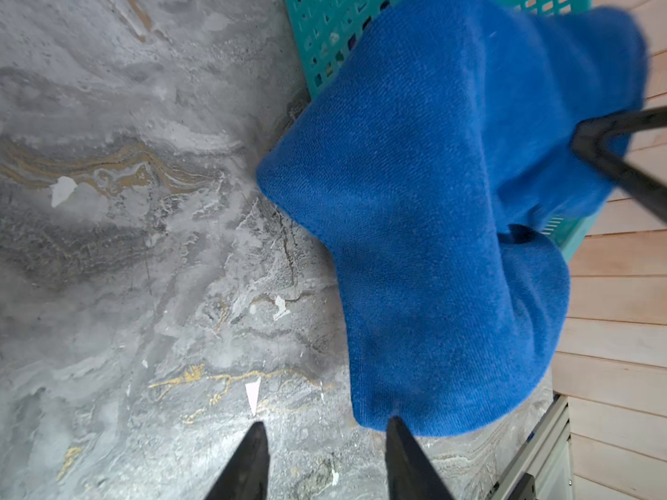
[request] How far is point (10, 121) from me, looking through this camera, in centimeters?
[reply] About 11.9 cm.
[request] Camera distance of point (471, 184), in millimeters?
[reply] Roughly 127 mm.
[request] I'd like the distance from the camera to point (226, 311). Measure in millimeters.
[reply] Point (226, 311) sits about 171 mm away.
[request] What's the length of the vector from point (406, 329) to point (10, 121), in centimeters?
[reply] Approximately 18.2 cm.
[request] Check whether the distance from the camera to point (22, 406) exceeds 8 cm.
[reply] yes
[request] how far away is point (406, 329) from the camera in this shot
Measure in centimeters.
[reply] Its depth is about 14.8 cm.
